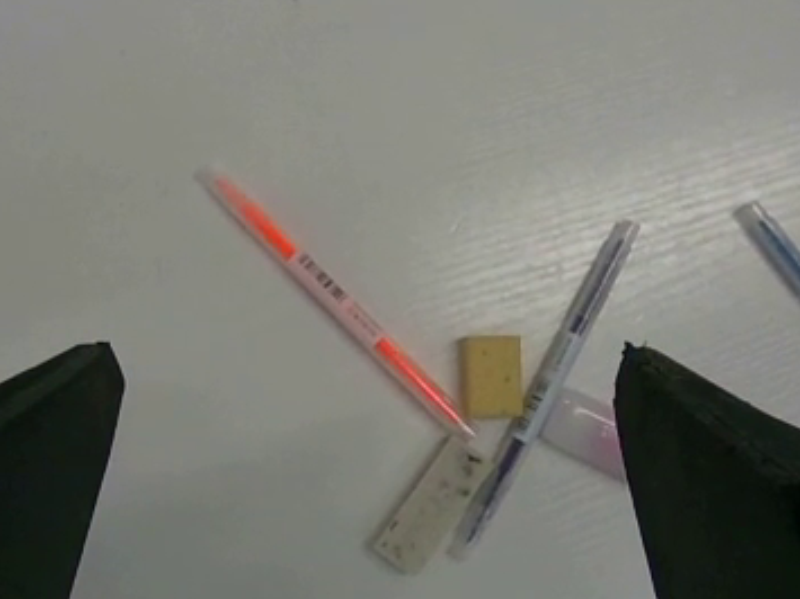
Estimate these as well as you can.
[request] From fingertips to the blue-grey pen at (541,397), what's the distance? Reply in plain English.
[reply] The blue-grey pen at (541,397) is located 22.1 centimeters from the end effector's fingertips.
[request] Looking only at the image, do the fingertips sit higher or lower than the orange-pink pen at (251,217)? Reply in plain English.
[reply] The fingertips are lower in the image.
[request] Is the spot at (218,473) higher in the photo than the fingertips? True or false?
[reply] False.
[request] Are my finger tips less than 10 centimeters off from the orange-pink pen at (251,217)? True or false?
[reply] False.
